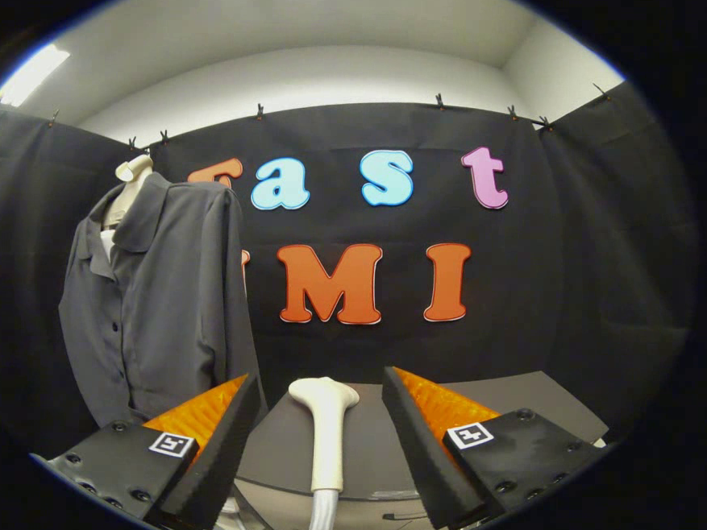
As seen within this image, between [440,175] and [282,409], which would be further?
[440,175]

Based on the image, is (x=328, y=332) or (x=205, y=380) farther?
(x=328, y=332)

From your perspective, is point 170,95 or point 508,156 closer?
point 508,156

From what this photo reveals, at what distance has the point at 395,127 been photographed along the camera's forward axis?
0.970 meters

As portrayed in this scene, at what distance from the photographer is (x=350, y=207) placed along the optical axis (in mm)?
968

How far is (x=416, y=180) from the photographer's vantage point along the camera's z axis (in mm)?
963

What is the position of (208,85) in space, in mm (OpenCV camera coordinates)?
(-933, -1451, 1198)

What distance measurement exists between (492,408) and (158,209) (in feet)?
2.182

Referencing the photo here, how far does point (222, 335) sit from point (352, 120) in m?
1.083

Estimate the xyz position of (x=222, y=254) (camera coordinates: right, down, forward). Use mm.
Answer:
(-172, -16, 320)

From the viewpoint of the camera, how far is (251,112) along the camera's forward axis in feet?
3.821

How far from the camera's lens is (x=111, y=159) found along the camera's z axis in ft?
2.541

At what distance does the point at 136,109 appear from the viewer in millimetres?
1185

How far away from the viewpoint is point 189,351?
0.914 feet

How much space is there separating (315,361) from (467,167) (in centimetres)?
109.0

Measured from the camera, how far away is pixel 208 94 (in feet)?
3.905

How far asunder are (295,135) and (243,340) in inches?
39.85
